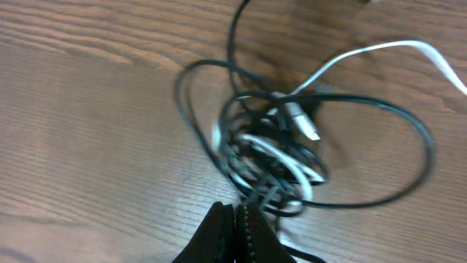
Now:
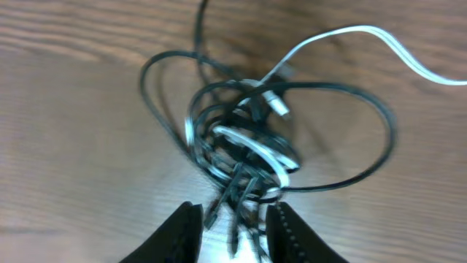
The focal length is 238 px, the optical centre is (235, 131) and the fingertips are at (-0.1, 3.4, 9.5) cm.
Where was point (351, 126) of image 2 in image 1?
[378, 141]
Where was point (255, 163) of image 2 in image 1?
[278, 173]
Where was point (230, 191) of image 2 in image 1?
[250, 199]
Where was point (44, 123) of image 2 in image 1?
[76, 121]
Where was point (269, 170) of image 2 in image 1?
[292, 181]
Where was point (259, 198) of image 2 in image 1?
[278, 210]
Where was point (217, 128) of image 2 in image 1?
[244, 136]
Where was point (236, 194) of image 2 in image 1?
[256, 203]
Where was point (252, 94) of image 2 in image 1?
[280, 104]
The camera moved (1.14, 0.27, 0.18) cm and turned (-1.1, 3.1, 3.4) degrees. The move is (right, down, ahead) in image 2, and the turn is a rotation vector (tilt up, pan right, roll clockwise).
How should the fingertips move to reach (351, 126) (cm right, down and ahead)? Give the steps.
Match in image 1: (378, 141)
Lens distortion: small, but the point shifts too little to triangulate reliably
Depth by eye ≈ 22.5 cm
Right of the camera = (x − centre x) × depth / focal length = (351 − 235) × 22.5 / 238 = 11.0 cm
Down from the camera = (y − centre y) × depth / focal length = (126 − 131) × 22.5 / 238 = -0.5 cm
Offset = (right, down, depth) − fingertips = (11.0, -0.5, 22.5) − (-0.1, 3.4, 9.5) = (11.1, -3.9, 13.0) cm
Would closing now pinch that exact spot? no
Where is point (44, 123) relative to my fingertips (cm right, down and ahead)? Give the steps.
Match in image 1: (76, 121)
Lens distortion: small
Corrected for the turn = (76, 121) rotated by (1.1, -3.1, -3.4) degrees = (56, 126)
Parallax in x = 56 − 44 = 12 px
Pixels from centre = 56 − 235 = -179 px
Depth = (focal length × move right − pixels from centre × move ahead) / parallax = (238 × 1.14 − (-179) × 0.18) / 12 = (271.32 − (-32.22)) / 12 = 303.54 / 12 = 25.3 cm
Right of the camera ≈ -20.6 cm
Down from the camera ≈ -0.9 cm
Offset = (right, down, depth) − fingertips = (-20.6, -0.9, 25.3) − (-0.1, 3.4, 9.5) = (-20.5, -4.3, 15.8) cm
Would closing now pinch that exact spot? no
